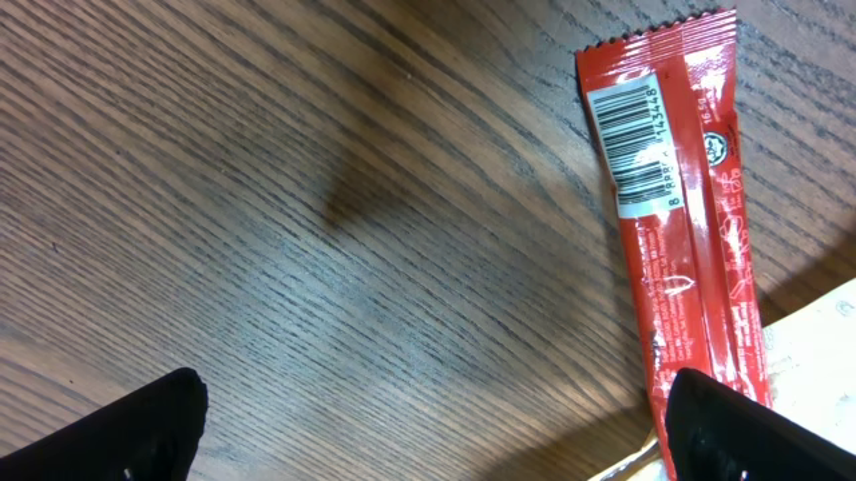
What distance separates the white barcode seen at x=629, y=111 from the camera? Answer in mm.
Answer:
103 mm, roughly.
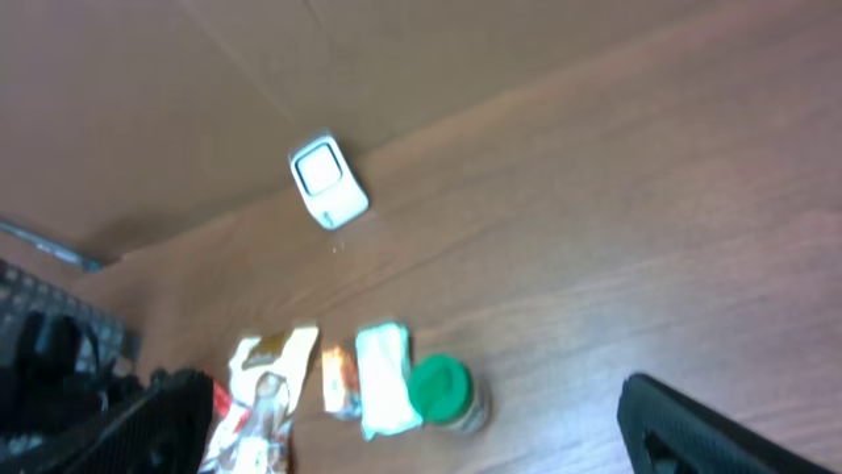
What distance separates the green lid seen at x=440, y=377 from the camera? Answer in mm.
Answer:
427 mm, roughly.
